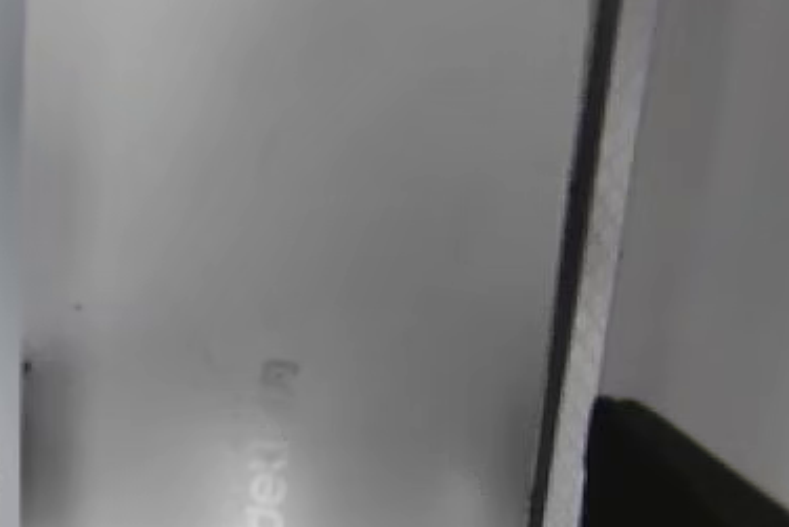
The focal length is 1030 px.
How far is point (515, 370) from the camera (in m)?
0.125
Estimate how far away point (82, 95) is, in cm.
12.0
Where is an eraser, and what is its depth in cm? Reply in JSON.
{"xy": [301, 360], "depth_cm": 12.5}
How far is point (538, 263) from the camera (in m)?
0.122
